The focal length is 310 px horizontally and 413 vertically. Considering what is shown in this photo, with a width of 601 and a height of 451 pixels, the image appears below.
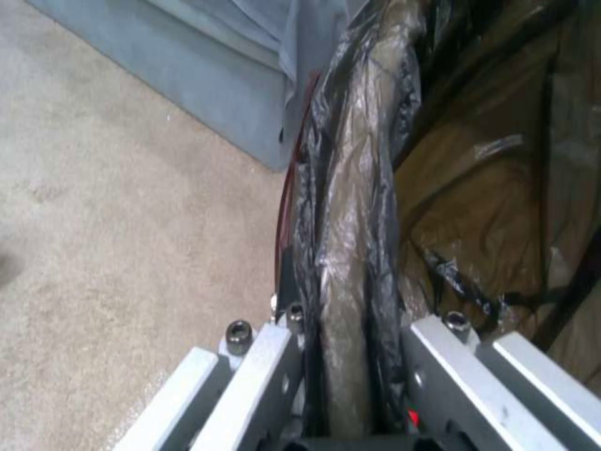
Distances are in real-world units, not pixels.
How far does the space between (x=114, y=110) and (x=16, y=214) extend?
247 mm

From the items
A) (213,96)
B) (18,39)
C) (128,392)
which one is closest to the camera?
(128,392)

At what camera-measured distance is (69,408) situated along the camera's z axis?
13.99 inches

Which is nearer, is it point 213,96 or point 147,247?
point 147,247

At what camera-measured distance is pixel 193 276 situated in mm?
468

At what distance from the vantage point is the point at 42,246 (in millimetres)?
462

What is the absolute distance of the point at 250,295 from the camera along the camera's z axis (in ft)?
1.523

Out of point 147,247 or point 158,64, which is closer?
point 147,247

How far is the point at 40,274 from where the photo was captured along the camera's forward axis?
0.437 meters

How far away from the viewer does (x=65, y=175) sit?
0.541 m

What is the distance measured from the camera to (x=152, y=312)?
429 mm

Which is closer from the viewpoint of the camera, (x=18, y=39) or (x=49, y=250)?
(x=49, y=250)

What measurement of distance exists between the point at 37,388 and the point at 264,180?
404 millimetres

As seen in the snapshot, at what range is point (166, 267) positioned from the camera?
1.543 ft

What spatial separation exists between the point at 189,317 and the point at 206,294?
0.035 metres

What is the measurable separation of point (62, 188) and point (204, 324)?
1.083ft

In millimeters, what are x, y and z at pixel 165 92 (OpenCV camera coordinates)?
(-301, -233, 686)

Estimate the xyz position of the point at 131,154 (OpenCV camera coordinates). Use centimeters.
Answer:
(-32.4, -11.0, 58.9)

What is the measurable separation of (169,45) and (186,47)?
2.09 inches

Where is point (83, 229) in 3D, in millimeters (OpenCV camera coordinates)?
(-345, -1, 486)

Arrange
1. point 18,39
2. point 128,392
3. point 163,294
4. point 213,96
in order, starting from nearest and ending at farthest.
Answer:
point 128,392 → point 163,294 → point 213,96 → point 18,39

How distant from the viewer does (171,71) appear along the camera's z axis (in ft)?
2.095

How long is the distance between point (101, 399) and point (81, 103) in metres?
0.511
